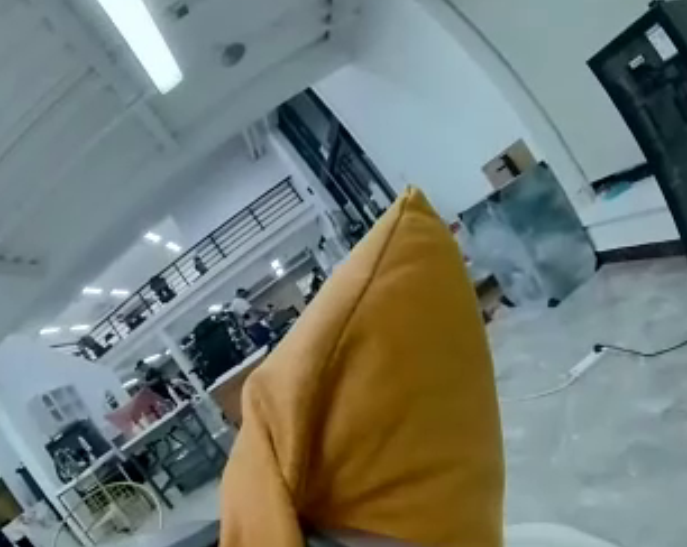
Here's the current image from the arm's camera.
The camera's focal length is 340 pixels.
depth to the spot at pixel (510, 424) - 1.30 m
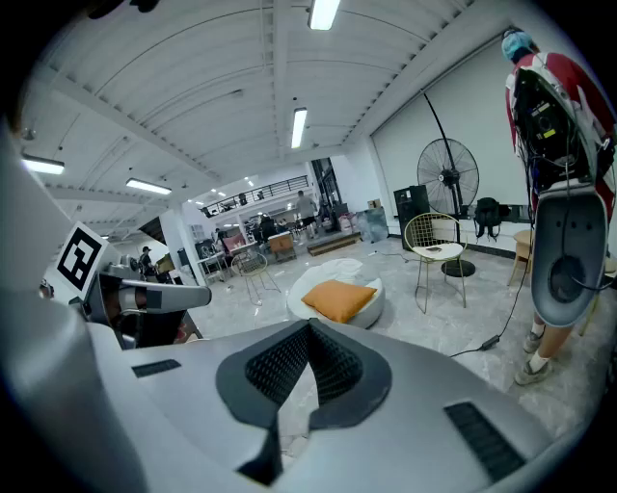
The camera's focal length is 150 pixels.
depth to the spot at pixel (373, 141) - 2.93 m
